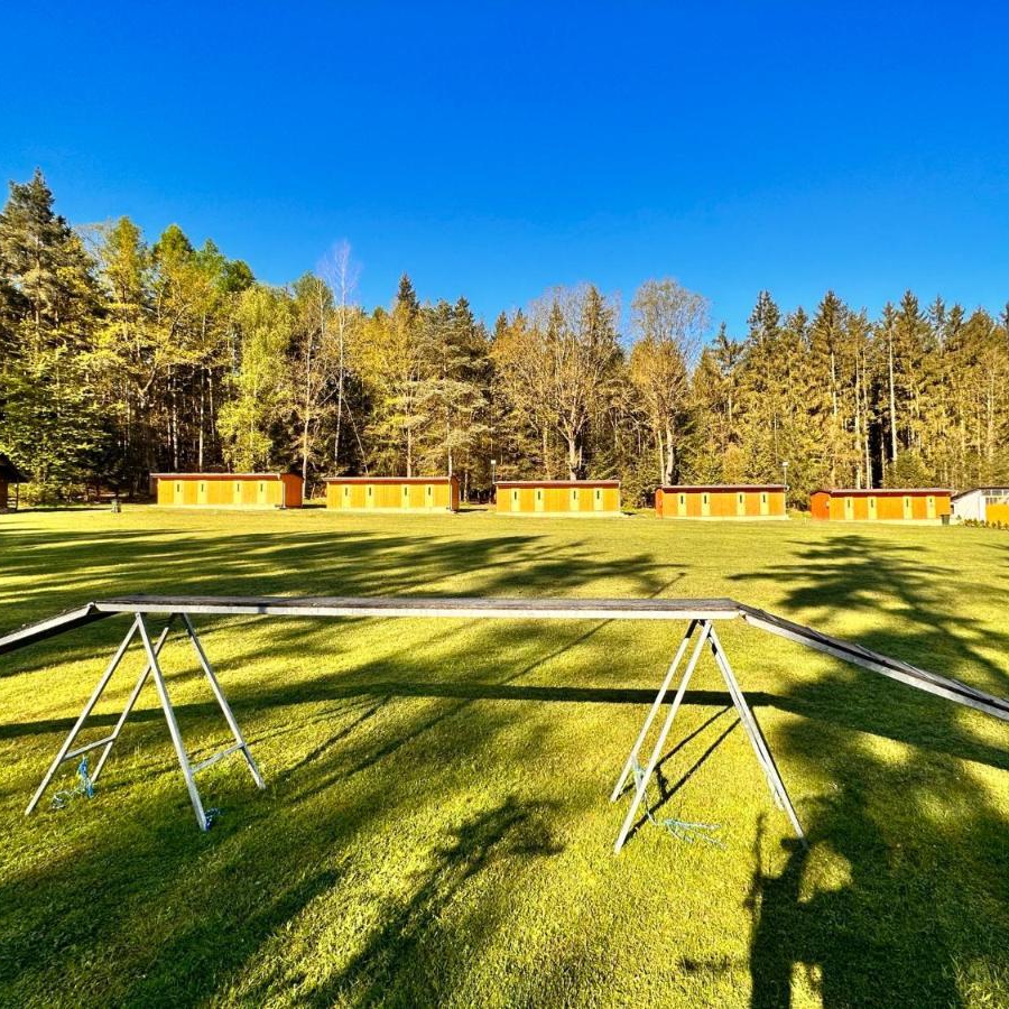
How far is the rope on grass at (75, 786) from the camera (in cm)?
352.1
